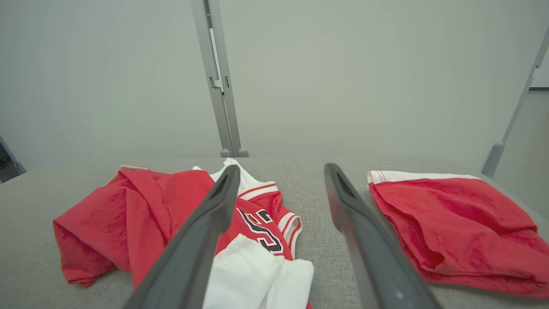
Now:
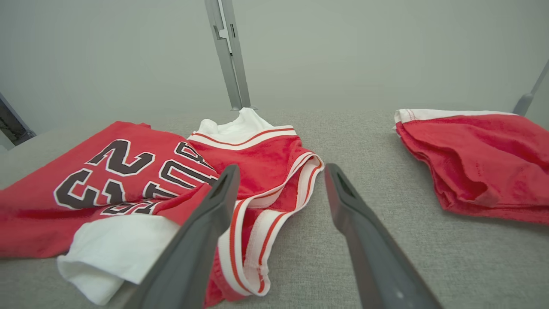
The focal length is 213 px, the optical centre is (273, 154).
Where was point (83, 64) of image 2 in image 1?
[81, 103]
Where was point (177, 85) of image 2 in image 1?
[170, 127]
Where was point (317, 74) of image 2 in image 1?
[304, 122]
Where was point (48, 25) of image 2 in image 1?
[51, 66]
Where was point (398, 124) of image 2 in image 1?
[370, 185]
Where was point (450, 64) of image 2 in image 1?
[425, 116]
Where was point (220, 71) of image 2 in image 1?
[213, 115]
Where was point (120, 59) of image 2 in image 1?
[118, 100]
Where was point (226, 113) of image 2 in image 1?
[213, 160]
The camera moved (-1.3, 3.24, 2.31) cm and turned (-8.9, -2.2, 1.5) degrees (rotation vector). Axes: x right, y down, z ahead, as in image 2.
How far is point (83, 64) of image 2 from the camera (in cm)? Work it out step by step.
In image 1: (81, 103)
Lens distortion: too large to triangulate
Depth ≈ 73.0 cm
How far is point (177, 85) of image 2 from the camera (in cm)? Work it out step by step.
In image 1: (170, 127)
Lens distortion: small
Without the rotation = (170, 127) rotated by (8.9, 2.2, -1.5) degrees = (176, 96)
Shift in y = 96 − 85 = 11 px
Pixels from centre = 96 − 154 = -58 px
Depth = (focal length × move down − pixels from centre × move ahead) / shift = (213 × 3.24 − (-58) × 2.31) / 11 = (690.12 − (-133.98)) / 11 = 824.1 / 11 = 74.9 cm
